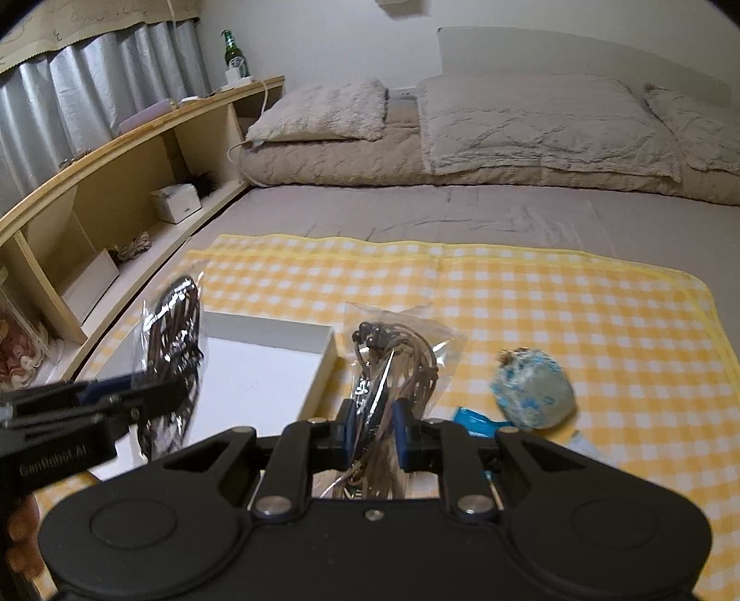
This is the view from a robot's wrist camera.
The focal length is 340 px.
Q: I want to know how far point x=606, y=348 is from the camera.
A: around 35 centimetres
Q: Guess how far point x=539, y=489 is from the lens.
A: around 6 centimetres
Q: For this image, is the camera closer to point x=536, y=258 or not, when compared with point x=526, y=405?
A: no
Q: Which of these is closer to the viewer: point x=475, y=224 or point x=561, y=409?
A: point x=561, y=409
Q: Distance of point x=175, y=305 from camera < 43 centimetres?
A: yes
